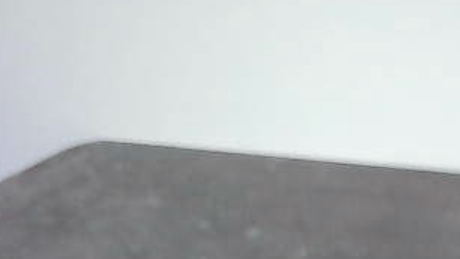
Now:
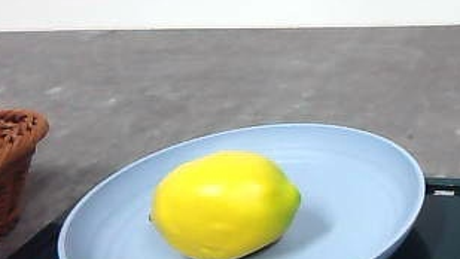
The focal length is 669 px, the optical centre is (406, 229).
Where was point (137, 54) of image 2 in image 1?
[319, 193]
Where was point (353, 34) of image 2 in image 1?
out of view
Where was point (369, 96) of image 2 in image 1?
out of view
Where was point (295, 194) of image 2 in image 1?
out of view
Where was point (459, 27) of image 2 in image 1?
out of view
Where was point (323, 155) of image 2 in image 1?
out of view
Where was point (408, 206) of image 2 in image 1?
out of view
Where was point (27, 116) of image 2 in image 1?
out of view
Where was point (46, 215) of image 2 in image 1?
out of view
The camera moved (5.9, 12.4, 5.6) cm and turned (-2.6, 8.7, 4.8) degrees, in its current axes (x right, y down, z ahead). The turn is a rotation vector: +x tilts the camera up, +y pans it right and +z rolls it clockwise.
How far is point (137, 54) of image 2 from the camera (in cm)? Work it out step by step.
Match in image 1: (319, 193)
Lens distortion: small
Without the rotation = (319, 193) rotated by (2.6, -8.7, -4.8) degrees = (208, 173)
Shift in y = 173 − 54 = 119 px
Pixels from centre = 173 − 229 = -56 px
Depth = (focal length × move down − pixels from centre × move ahead) / shift = (669 × 12.4 − (-56) × 5.6) / 119 = (8295.6 − (-313.6)) / 119 = 8609.2 / 119 = 72.3 cm
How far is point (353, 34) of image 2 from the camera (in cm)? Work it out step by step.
Match in image 1: out of view, so can't triangulate
Depth ≈ 73.1 cm
